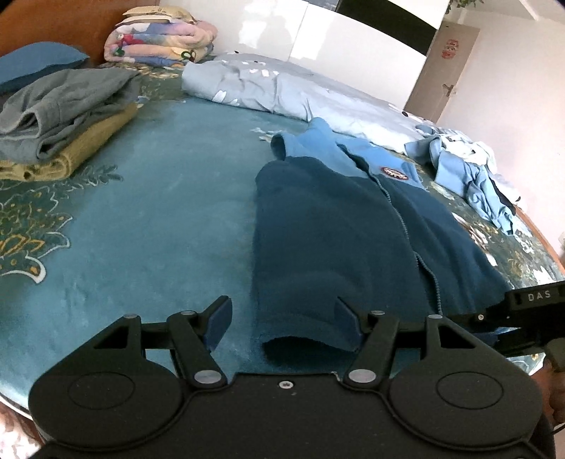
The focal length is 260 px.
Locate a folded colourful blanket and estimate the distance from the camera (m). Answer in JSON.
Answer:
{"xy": [162, 39], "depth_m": 0.743}

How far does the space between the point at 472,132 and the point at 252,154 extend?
2.858m

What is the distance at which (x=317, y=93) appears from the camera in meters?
0.698

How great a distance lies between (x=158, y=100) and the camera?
52.5cm

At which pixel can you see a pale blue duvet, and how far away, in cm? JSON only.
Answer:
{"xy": [265, 88], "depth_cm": 60.3}

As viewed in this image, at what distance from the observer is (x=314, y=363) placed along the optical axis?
0.172 m

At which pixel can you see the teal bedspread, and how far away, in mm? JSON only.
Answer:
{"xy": [148, 219], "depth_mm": 243}

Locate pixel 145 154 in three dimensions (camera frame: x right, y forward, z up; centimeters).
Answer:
(-21.0, 33.5, 12.1)

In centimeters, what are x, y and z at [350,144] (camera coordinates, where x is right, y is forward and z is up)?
(13.3, 52.6, 19.5)

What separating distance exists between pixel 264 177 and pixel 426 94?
365.3 cm

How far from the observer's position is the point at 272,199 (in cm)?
29.0

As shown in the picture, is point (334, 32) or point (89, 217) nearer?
point (89, 217)

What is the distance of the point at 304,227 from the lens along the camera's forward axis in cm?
25.7

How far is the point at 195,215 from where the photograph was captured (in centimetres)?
27.0

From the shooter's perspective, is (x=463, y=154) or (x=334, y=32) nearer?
(x=463, y=154)

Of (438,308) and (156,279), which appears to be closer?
(156,279)

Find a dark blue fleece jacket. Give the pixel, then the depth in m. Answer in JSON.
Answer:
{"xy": [335, 226], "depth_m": 0.269}

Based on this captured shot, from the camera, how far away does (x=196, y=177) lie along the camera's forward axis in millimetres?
325

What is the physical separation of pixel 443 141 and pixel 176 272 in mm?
859

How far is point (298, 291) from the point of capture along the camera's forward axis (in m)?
0.192

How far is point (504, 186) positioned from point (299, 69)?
1.198 meters
